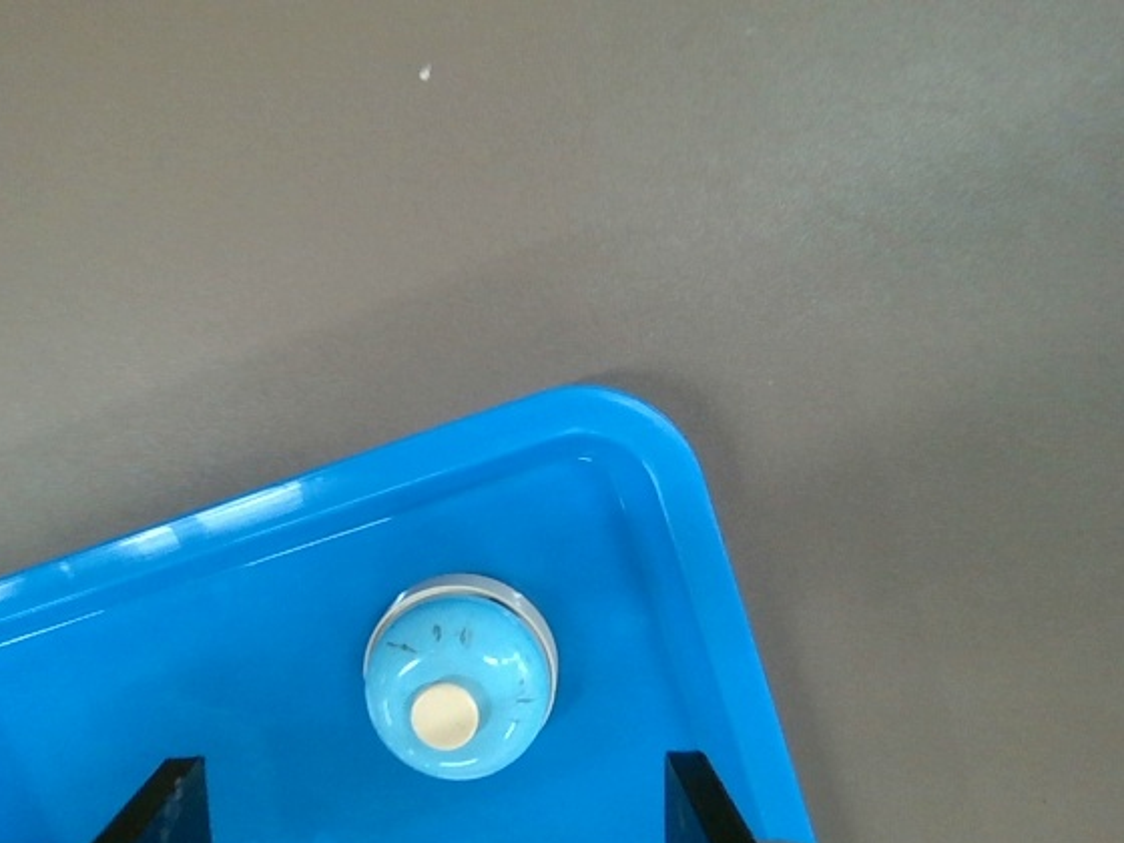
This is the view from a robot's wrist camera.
the round blue bell - width	60 mm
